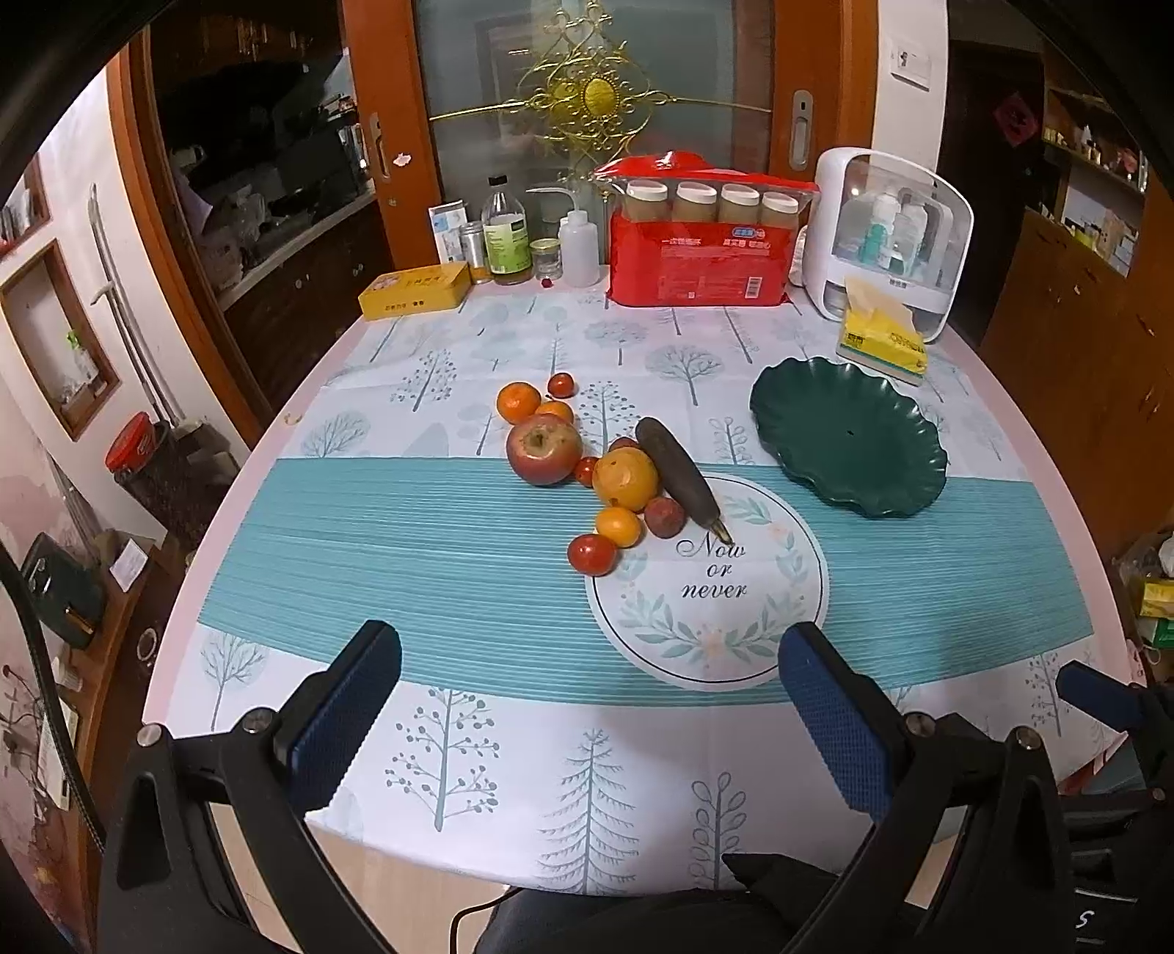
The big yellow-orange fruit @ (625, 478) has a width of 0.054m.
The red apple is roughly 0.064m across.
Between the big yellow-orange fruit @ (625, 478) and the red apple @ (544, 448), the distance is 0.076m.
